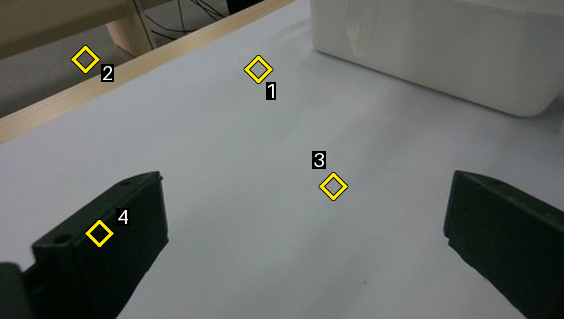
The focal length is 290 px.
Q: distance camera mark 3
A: about 24.2 centimeters
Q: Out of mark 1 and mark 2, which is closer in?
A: mark 1
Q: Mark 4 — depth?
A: about 6.3 centimeters
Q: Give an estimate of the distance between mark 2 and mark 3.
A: about 230.0 centimeters
